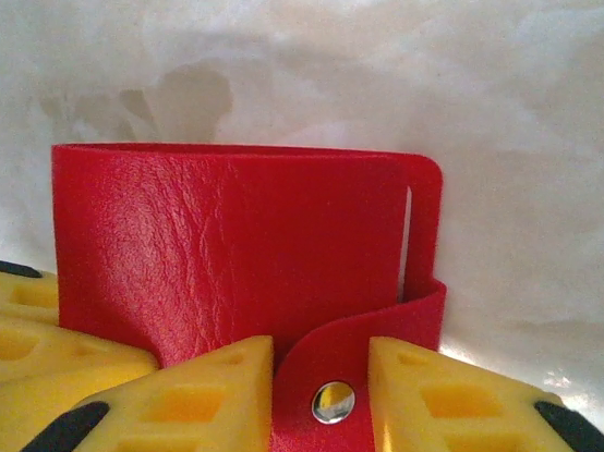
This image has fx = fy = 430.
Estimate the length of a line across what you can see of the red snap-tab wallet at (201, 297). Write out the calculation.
True span ≈ 8.9 cm
Endpoints: (59, 293), (443, 304)
Span in pixels = √((443 - 59)² + (304 - 293)²) = 384 px
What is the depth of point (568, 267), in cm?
9.1
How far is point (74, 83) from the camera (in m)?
0.136
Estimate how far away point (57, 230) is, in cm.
9.8
